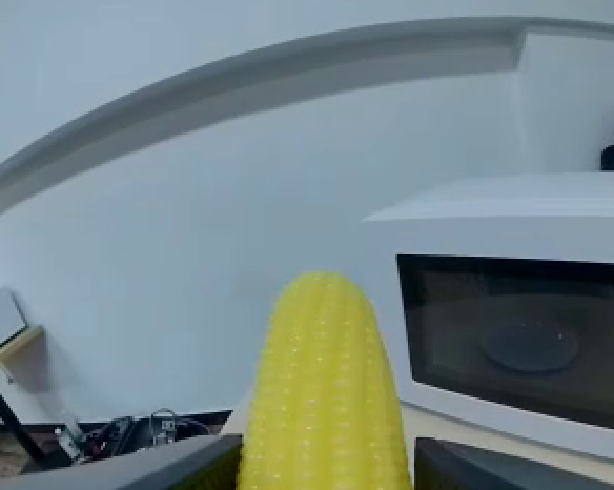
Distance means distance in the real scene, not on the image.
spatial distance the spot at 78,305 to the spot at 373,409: 1.709 meters
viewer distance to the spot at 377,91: 1.074 meters
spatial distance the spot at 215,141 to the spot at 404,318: 1.040 meters
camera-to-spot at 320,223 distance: 1.190 meters
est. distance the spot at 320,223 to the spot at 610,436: 1.061 meters
